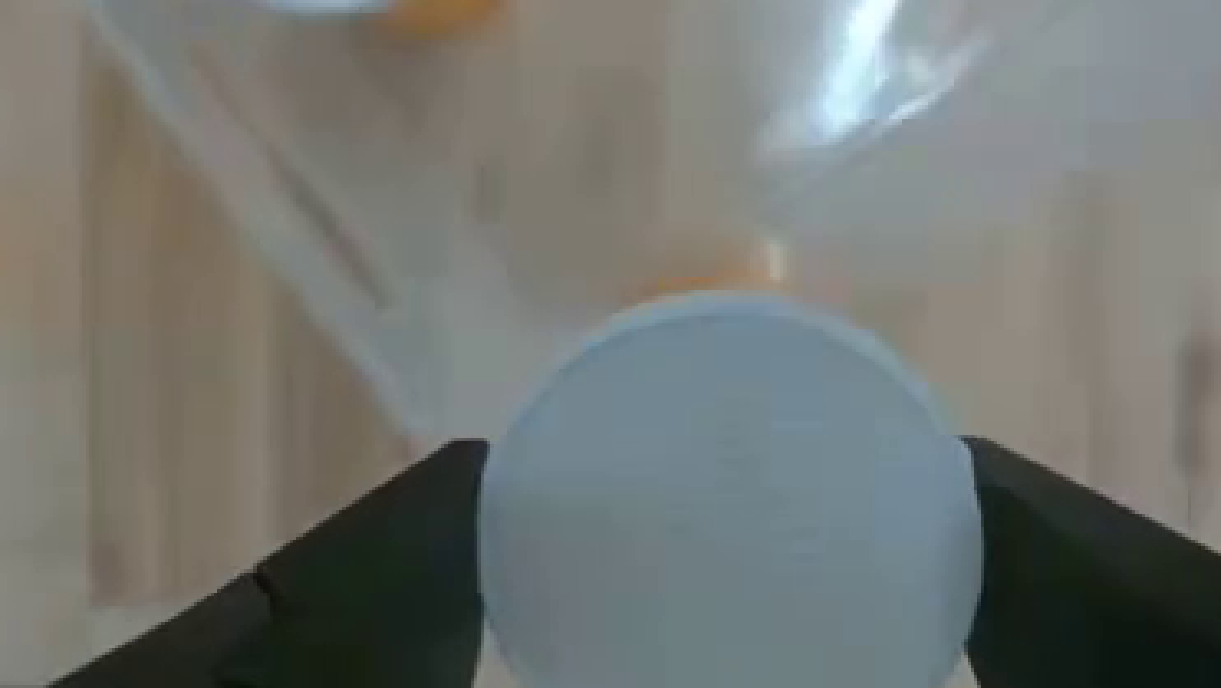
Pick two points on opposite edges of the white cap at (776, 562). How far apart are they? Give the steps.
Real size ≈ 4.5 cm
Opposite edges: (510, 421), (955, 657)
Apparent size = √((955 − 510)² + (657 − 421)²) = 504 px
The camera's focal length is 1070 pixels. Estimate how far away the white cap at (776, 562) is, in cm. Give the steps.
Depth = focal length × real size ÷ apparent size = 1070 × 4.5 ÷ 504 = 9.6 cm
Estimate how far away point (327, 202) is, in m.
0.243
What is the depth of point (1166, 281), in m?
0.237
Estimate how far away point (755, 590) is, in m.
0.095
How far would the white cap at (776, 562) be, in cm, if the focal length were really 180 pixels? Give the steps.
Depth = focal length × real size ÷ apparent size = 180 × 4.5 ÷ 504 = 1.6 cm
